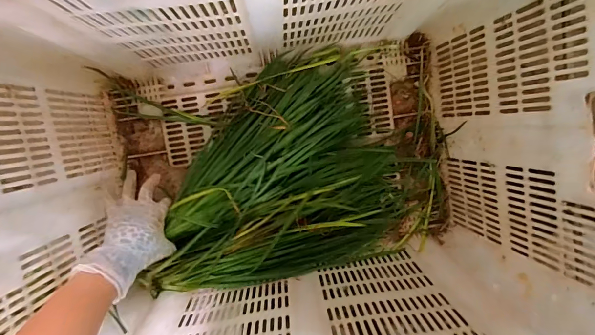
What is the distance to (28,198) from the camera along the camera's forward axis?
42.2 cm

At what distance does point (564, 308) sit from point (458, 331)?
122 millimetres

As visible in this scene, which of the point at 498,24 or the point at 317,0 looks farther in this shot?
the point at 498,24

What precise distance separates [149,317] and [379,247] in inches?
16.25

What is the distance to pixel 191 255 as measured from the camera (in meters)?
0.583

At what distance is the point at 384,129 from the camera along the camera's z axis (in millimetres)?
651

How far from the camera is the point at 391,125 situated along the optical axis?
2.130 feet

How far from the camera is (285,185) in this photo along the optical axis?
608 mm

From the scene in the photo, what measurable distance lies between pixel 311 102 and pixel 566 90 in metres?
0.350

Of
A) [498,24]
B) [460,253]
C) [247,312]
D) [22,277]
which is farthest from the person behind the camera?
[460,253]

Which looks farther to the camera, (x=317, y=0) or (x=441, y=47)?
(x=441, y=47)

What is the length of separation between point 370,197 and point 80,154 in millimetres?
482

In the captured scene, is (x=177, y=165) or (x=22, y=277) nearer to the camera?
(x=22, y=277)

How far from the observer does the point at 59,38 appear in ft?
1.368

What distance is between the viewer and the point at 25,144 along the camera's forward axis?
0.429 m

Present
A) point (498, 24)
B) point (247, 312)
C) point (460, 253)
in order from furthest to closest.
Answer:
point (460, 253)
point (247, 312)
point (498, 24)

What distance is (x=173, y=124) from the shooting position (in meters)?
0.632

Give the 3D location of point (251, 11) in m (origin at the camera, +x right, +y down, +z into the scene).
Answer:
(-0.056, -0.188, 0.419)

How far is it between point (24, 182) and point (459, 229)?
679 millimetres

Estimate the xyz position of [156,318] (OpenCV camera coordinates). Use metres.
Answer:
(-0.221, 0.237, 0.547)

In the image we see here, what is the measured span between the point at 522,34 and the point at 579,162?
16.8 cm

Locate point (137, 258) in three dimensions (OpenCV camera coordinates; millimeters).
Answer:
(-213, 121, 462)

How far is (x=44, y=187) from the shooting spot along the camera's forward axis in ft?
1.478
